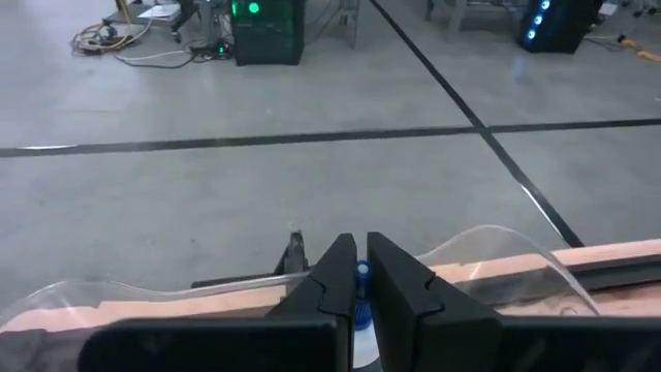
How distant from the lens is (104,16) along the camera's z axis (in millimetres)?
3072

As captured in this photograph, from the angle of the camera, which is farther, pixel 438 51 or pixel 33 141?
pixel 438 51

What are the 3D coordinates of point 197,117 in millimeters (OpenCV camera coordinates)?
(-817, -435, 2016)

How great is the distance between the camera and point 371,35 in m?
3.127

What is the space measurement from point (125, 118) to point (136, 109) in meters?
0.111

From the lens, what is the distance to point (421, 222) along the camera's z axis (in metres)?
1.504

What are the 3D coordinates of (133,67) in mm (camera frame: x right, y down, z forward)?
(-1463, -893, 2433)

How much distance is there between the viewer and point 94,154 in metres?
1.722

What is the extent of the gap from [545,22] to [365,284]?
3.641 meters

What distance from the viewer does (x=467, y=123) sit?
2.124 meters

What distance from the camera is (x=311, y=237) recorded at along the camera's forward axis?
55.70 inches

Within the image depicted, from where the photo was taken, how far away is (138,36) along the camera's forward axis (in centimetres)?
276.9

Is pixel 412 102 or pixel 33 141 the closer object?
pixel 33 141

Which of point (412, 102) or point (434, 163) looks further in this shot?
point (412, 102)

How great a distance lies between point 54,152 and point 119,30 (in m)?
1.624

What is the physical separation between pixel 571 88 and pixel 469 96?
915 mm

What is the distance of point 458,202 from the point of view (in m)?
1.609
